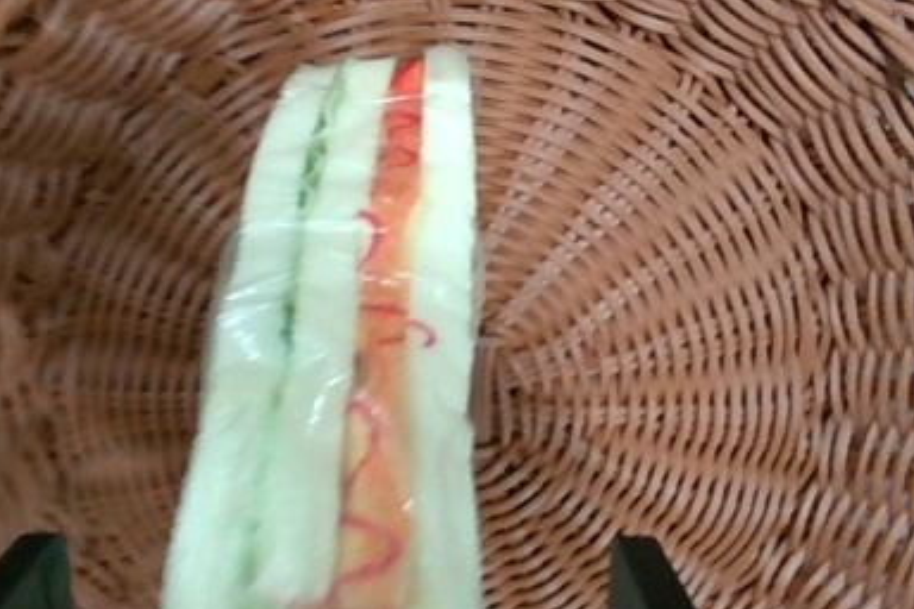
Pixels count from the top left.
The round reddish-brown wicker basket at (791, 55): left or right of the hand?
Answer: right
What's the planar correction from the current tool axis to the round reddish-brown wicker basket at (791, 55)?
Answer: right: 10.3 centimeters, up: 8.9 centimeters
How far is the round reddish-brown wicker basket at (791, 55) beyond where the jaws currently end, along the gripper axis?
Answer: roughly 7.4 centimeters
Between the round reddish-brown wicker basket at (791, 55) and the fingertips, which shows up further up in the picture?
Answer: the round reddish-brown wicker basket at (791, 55)
